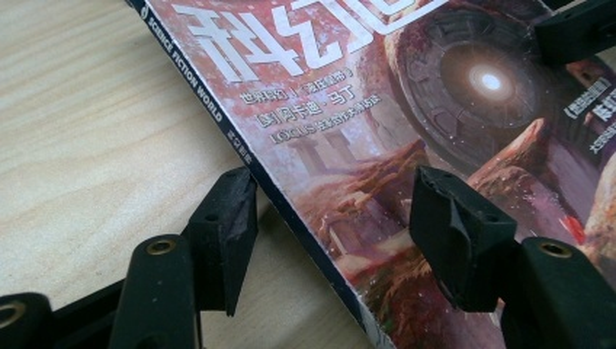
Along the camera's viewing axis, the spot at pixel (345, 99) is 0.120m out.
From where the picture was taken, the magazine at (378, 93) is about 0.127m away.
The distance separating the magazine at (378, 93) and the spot at pixel (382, 163) is roughly 0.037m.
In this photo, of the spot at pixel (282, 327) and the spot at pixel (480, 112), the more distant one is the spot at pixel (480, 112).
From the lens, the spot at pixel (294, 261) is about 0.103m away.
By my estimate, the spot at pixel (382, 163) is 0.104m from the camera.
